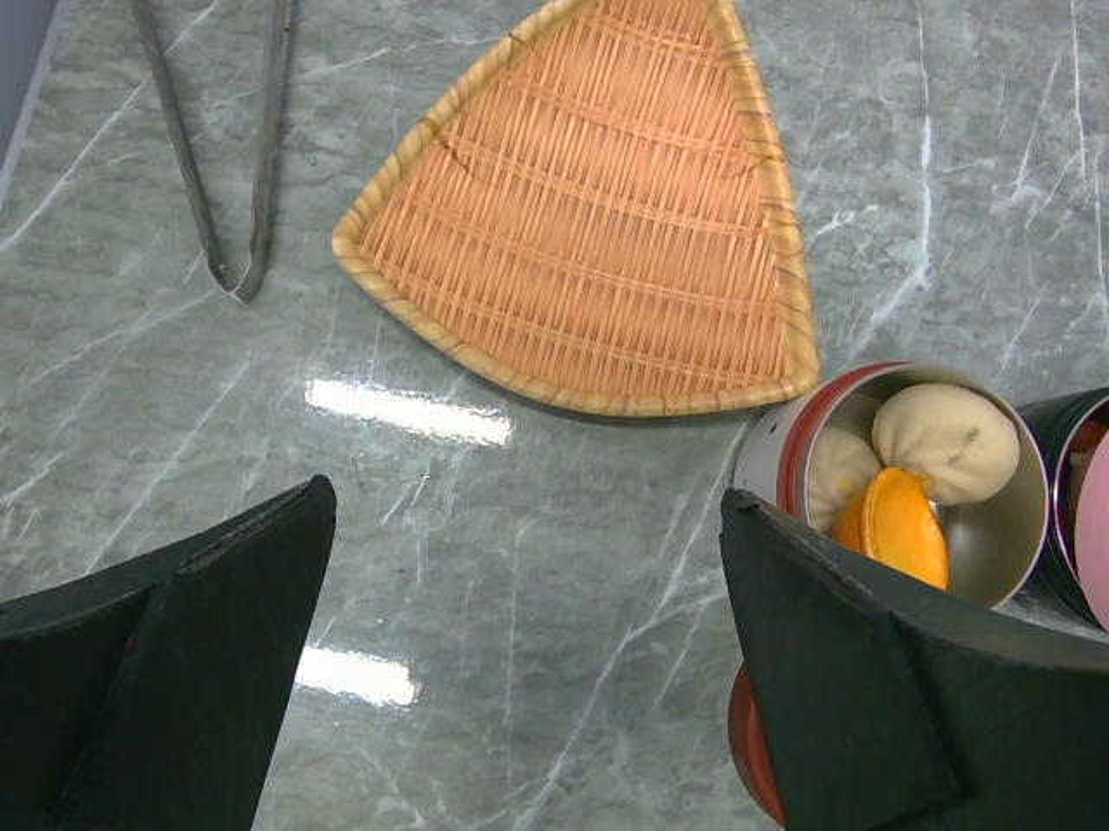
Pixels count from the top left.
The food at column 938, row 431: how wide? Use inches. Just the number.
2.2
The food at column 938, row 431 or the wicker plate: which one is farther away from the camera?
wicker plate
